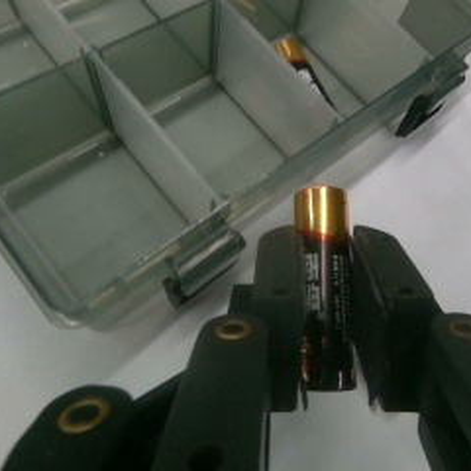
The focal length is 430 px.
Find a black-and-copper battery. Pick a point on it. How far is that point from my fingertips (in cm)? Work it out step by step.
Where the fingertips would meet: pixel (319, 263), depth ≈ 11.4 cm
Black-and-copper battery: pixel (320, 212), depth ≈ 9.4 cm
Forward = object depth - fingertip depth = 9.4 - 11.4 = -2.0 cm
Right of the fingertips ≈ -0.1 cm
Down from the fingertips ≈ -1.2 cm
Straight-line distance = √(forward² + right² + down²) = √((-2.0)² + (-0.1)² + (-1.2)²) = 2.3 cm
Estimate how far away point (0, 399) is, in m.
0.127
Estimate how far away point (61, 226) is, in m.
0.147
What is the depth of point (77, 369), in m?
0.134
